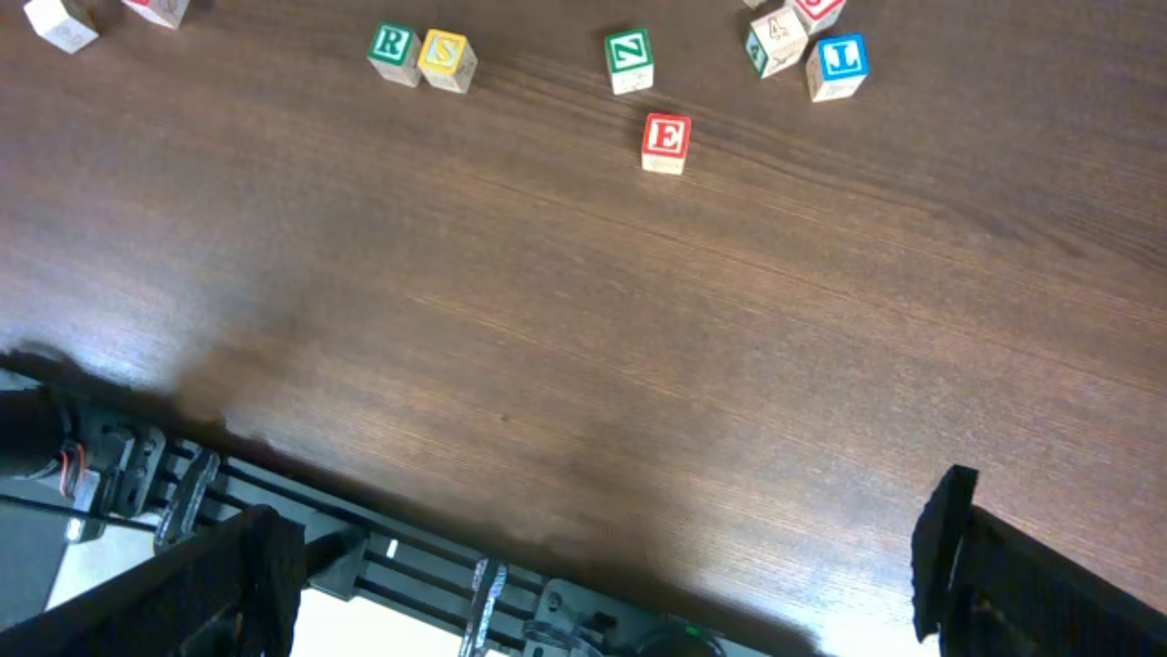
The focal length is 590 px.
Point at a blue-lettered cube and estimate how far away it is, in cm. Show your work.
Pixel: (836, 64)
Edge pixels: (832, 39), (842, 97)
Span in the image = √((842 − 832)² + (97 − 39)²) = 59 px
Actual span ≈ 3.9 cm
Depth = focal length × actual span ÷ span in the image = 590 × 3.9 ÷ 59 = 39.0 cm
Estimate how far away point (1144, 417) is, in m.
0.39
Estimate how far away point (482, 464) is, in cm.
43.2
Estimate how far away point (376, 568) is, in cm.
42.0
